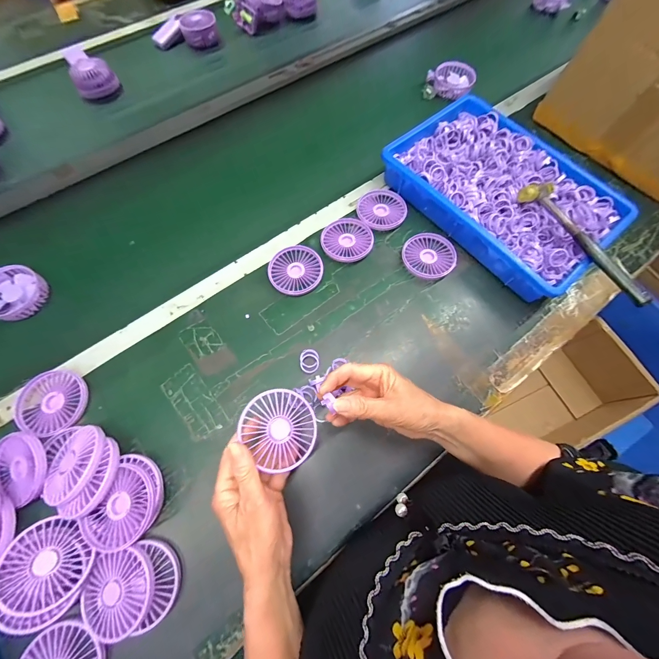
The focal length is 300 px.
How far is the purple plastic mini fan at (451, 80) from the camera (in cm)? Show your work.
Edges: (425, 80), (476, 80)
Actual size ≈ 11.6 cm
Apparent size = 476 - 425 = 51 px
Depth = focal length · actual size / apparent size = 300 · 11.6 / 51 = 68.2 cm
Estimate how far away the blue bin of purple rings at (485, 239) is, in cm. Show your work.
Edges: (419, 124), (587, 267)
Actual size ≈ 38.8 cm
Apparent size = √((587 - 419)² + (267 - 124)²) = 221 px
Depth = focal length · actual size / apparent size = 300 · 38.8 / 221 = 52.7 cm
